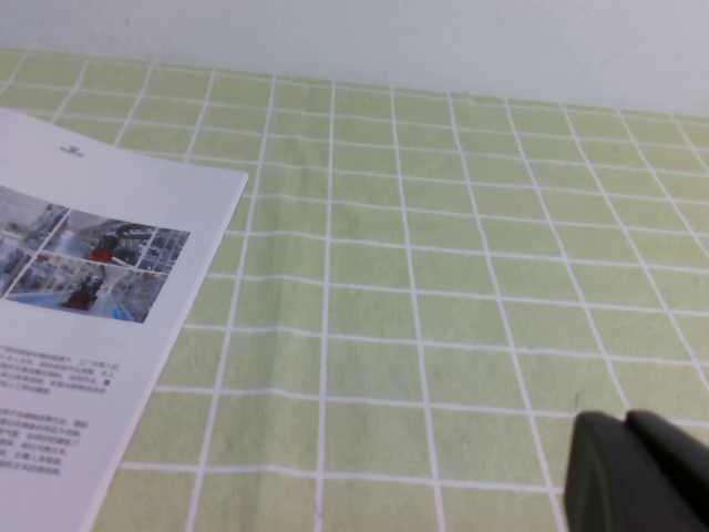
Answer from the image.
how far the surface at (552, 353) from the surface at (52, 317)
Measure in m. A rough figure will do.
Looks like 0.25 metres.
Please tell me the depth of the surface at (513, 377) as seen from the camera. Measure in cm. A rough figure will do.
Its depth is about 33 centimetres.
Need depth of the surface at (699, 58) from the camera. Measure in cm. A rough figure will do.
Approximately 55 centimetres.
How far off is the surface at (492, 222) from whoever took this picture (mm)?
Roughly 430 millimetres.
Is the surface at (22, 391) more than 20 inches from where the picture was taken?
no
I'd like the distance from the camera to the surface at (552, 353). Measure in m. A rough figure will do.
It's roughly 0.34 metres from the lens.
